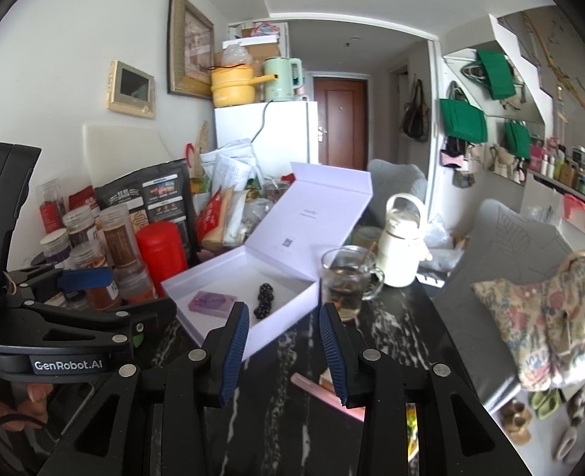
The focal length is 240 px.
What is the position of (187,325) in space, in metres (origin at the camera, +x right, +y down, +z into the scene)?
(-0.186, 0.154, 0.375)

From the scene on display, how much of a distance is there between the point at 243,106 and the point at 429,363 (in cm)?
120.8

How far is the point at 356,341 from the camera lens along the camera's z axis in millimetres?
90

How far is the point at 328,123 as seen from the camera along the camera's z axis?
3.688m

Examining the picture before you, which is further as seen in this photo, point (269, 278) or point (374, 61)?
point (374, 61)

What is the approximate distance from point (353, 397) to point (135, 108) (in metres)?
0.806

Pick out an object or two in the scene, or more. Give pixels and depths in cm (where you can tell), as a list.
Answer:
- floral cushion [539,314]
- black dotted hair clip [265,299]: 43.9 cm
- pink strip [317,390]: 28.0 cm
- open white box [219,322]
- purple flat case [211,302]: 43.3 cm

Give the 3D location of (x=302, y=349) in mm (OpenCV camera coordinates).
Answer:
(18, 180, 358)

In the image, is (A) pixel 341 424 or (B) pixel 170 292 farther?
(B) pixel 170 292

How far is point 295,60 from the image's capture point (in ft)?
3.211

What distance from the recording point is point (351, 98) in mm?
3469

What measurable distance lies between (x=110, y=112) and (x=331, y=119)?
12.441 feet

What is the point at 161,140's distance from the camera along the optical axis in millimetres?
715

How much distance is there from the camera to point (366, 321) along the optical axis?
1.337 ft

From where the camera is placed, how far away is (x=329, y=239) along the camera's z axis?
47.2 centimetres

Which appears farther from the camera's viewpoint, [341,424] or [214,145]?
[214,145]

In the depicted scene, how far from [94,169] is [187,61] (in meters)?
0.661

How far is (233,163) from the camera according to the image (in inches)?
27.54
